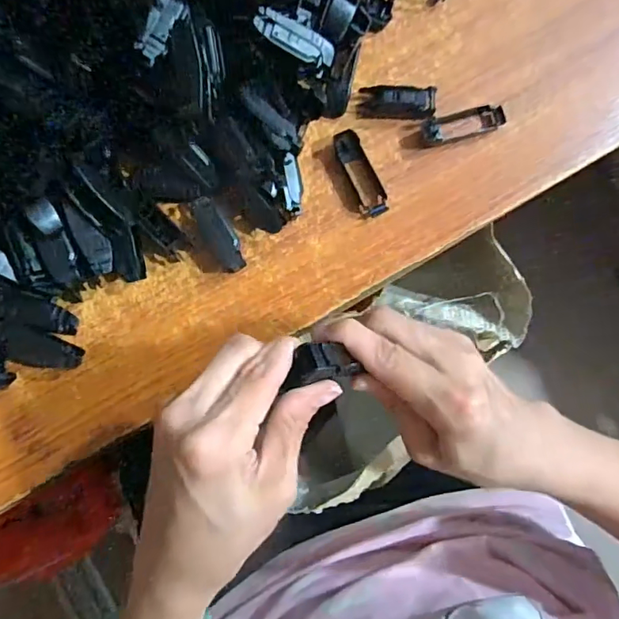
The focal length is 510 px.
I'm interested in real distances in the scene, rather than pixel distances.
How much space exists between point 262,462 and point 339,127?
8.78 inches

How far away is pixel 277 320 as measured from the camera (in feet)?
1.071

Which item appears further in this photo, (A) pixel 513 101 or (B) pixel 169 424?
(A) pixel 513 101

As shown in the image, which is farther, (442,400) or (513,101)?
(513,101)

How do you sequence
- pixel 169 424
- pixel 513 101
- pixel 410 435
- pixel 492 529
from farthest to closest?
pixel 492 529 → pixel 513 101 → pixel 410 435 → pixel 169 424

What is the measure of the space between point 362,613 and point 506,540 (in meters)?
0.123

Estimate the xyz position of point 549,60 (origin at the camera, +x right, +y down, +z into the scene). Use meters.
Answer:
(0.162, -0.168, 0.346)

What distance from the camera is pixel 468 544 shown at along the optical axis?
1.258ft

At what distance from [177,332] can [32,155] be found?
0.418 ft

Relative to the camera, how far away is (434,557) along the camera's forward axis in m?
0.381

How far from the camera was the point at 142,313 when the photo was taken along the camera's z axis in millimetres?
324

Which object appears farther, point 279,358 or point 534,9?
point 534,9

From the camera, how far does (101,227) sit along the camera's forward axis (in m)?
0.299

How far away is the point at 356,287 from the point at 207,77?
15.3cm

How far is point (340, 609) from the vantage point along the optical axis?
1.218ft

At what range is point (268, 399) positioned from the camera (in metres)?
0.221

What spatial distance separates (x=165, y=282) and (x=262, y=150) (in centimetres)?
10.2

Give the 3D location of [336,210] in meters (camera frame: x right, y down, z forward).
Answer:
(0.018, -0.064, 0.335)

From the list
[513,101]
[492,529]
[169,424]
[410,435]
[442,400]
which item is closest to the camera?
[169,424]

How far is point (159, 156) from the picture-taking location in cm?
30.4

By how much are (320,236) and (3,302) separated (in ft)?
0.645

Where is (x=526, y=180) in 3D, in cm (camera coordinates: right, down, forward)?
(14.3, -8.5, 33.9)

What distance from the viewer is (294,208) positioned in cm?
33.0
